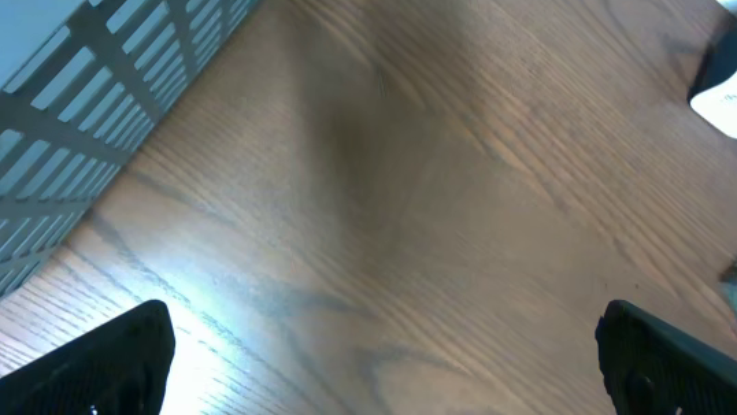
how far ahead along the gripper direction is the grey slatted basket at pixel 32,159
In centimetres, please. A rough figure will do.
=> approx. 10 centimetres
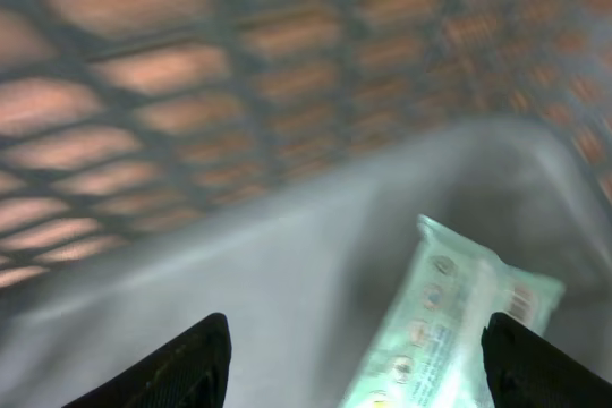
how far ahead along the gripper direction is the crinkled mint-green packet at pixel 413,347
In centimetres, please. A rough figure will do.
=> approx. 7 centimetres
